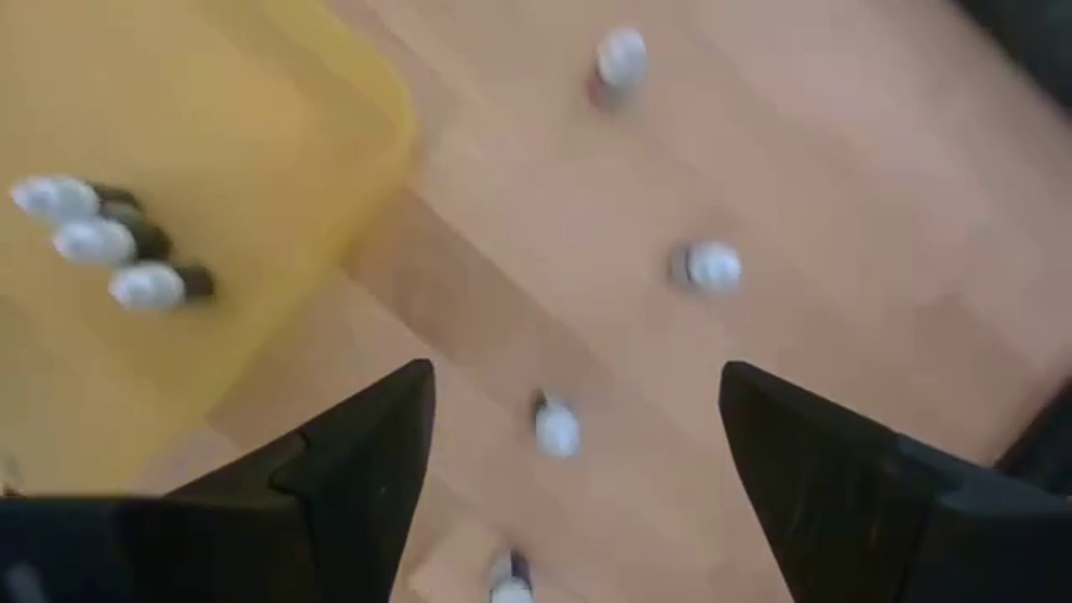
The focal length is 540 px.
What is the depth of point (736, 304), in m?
0.26
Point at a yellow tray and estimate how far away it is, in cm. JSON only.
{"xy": [213, 103], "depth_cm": 23.5}
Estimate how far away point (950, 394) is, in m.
0.27
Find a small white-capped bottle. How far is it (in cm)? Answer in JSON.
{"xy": [154, 285], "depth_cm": 20.2}
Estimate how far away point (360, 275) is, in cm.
24.3
